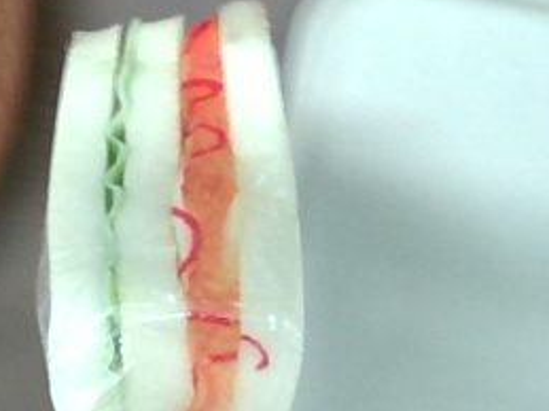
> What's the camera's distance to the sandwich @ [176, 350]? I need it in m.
0.140 meters
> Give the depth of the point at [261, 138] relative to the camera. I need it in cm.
16.3 centimeters
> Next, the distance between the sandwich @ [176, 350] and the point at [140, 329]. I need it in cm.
0.8 centimeters
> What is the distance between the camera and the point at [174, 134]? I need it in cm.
16.5 centimeters
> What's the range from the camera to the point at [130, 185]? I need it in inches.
6.2 inches
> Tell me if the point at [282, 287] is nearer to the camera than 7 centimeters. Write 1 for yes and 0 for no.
0
